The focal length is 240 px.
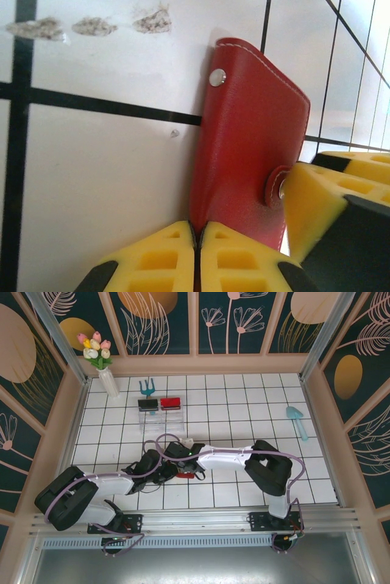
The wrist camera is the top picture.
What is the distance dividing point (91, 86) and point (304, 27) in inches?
5.64

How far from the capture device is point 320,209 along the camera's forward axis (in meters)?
0.08

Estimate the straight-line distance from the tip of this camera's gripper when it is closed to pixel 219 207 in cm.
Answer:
1.4

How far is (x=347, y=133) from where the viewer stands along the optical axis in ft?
0.82

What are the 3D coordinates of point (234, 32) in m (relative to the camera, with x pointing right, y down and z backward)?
(0.018, -0.051, -0.106)

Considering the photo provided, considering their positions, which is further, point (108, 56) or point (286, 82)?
point (286, 82)

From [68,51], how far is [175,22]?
0.04 meters

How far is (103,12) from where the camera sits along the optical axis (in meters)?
0.07

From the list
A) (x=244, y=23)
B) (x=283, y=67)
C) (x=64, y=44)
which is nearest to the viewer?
(x=64, y=44)

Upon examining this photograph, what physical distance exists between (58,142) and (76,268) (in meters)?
0.04

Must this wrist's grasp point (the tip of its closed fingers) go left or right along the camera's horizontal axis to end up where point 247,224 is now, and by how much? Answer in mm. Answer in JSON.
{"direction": "right", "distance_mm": 23}

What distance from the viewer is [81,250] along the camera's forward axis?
72 mm

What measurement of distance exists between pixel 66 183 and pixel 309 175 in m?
0.08

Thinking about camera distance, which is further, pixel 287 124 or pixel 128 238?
pixel 287 124

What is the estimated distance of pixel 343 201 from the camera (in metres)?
0.07

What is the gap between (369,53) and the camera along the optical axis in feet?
0.89

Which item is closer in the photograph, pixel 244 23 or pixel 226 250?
pixel 226 250

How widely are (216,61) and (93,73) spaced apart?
0.04 meters

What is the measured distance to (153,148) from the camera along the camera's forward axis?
0.279ft

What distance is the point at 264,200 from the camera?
11.6 centimetres

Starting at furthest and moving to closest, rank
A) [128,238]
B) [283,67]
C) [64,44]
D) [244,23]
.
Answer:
[283,67]
[244,23]
[128,238]
[64,44]

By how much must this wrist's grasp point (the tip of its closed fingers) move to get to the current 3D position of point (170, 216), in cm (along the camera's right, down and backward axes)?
(-1.1, -0.7, -0.1)

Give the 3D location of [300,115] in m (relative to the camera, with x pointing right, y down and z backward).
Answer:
(0.057, -0.017, -0.128)

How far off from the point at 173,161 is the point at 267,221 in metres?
0.06

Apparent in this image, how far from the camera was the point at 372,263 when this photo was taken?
70 mm

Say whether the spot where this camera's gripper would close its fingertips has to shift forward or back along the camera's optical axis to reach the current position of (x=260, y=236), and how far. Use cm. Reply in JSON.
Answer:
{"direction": "forward", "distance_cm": 2.6}

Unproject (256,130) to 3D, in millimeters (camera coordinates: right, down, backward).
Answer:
(26, -7, -102)
